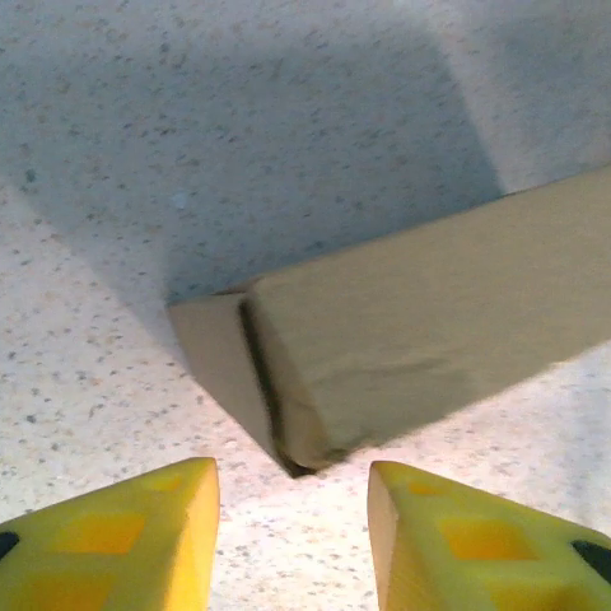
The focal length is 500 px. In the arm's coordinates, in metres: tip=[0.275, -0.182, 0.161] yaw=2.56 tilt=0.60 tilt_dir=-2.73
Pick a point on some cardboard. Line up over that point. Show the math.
Cardboard: pixel (341, 350)
Spot straight below the gripper: (271, 466)
Gap right in the picture ≈ 0.010 m
Gap up in the picture ≈ 0.026 m
Picture right, in the arm's axes = (cos(yaw), sin(yaw)) = (cos(2.56), sin(2.56)) = (-0.836, 0.549)
Picture up, in the arm's axes = (-sin(yaw), cos(yaw)) = (-0.549, -0.836)
Move = gap right * picture right + gap up * picture up = 0.010 * (-0.836, 0.549) + 0.026 * (-0.549, -0.836) = (-0.023, -0.016) m
Goal = tip + move = (0.275, -0.182) + (-0.023, -0.016) = (0.252, -0.198) m
Length of the move = sqrt((-0.023)^2 + (-0.016)^2) = 0.028 m
Lined up before the move (within 0.02 m)? 0.028 >= 0.02, so no
